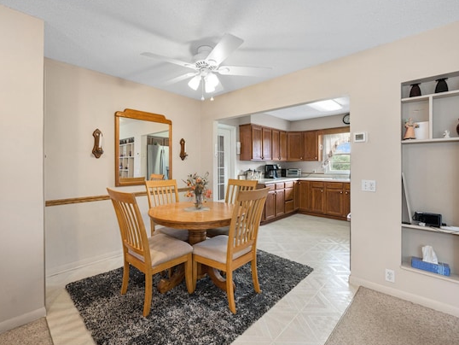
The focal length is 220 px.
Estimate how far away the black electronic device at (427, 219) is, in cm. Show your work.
Endpoints: (412, 217), (442, 221)
True span ~ 27.6 cm
Span in the image = sqrt((442 - 412)**2 + (221 - 217)**2) = 30 px
Distance from the camera = focal length * true span / span in the image = 220 * 27.6 / 30 = 202.4 cm
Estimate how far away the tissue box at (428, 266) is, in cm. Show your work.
Endpoints: (411, 262), (450, 270)
True span ~ 37.3 cm
Span in the image = sqrt((450 - 411)**2 + (270 - 262)**2) = 40 px
Distance from the camera = focal length * true span / span in the image = 220 * 37.3 / 40 = 205.2 cm
